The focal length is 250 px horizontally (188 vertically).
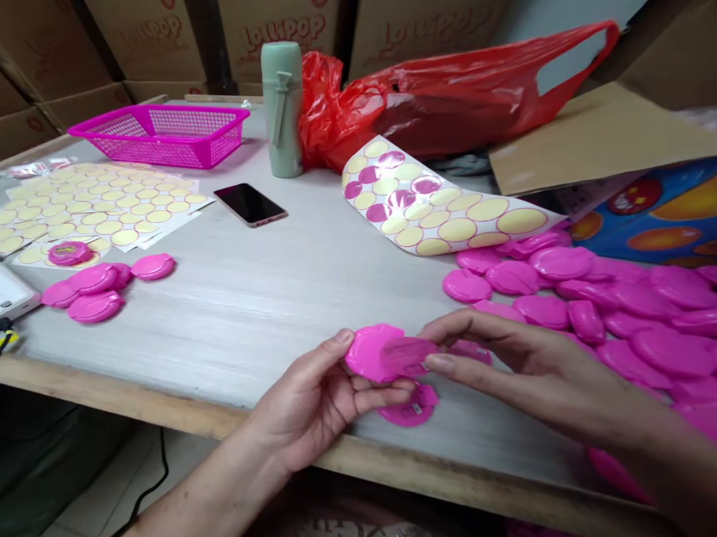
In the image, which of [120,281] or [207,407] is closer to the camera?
[207,407]

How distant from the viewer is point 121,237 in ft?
1.053

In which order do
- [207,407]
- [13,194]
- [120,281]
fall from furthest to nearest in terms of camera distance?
[13,194] → [120,281] → [207,407]

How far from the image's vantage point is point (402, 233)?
1.356ft

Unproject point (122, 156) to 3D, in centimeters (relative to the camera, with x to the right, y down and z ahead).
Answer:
(-55.0, -35.6, 47.5)

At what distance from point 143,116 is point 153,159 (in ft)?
0.767

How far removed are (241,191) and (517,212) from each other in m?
0.423

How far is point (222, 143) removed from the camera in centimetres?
50.4

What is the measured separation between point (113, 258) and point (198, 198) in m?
0.204

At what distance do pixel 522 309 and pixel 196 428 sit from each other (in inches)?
14.80

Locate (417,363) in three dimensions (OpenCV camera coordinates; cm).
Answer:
(3.8, 8.8, 19.4)

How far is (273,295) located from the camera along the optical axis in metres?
0.313

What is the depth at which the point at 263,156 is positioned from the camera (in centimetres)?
57.6

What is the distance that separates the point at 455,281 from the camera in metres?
0.364

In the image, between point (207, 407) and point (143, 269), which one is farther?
point (143, 269)

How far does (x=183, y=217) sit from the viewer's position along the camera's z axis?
377 mm

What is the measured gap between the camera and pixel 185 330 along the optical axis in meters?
0.255

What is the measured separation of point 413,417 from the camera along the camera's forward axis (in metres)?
0.243

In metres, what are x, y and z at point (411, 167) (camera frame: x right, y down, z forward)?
(0.078, -0.213, 0.440)

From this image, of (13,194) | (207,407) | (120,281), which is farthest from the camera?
(13,194)

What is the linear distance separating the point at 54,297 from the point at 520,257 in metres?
0.607

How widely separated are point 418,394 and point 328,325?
0.118m
